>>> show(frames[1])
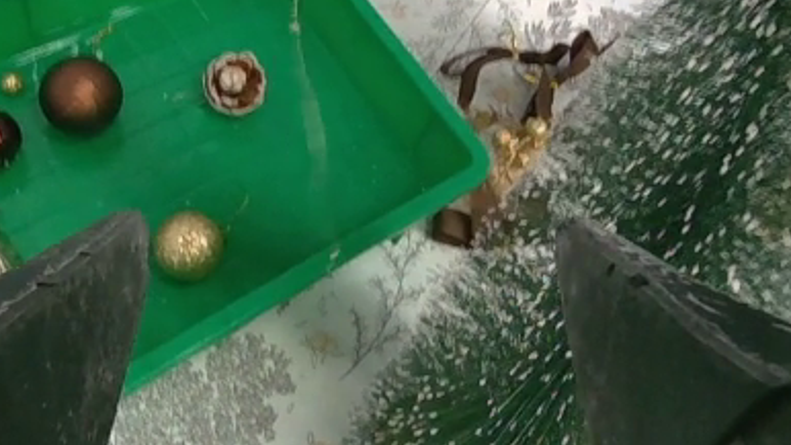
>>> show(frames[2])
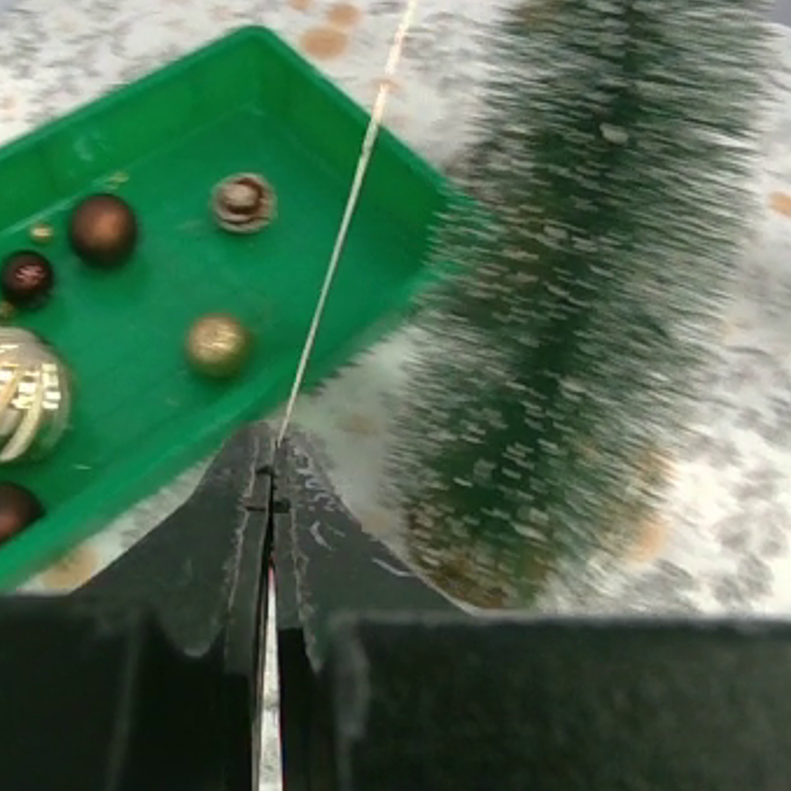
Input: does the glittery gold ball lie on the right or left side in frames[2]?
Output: Left.
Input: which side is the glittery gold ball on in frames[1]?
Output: Left.
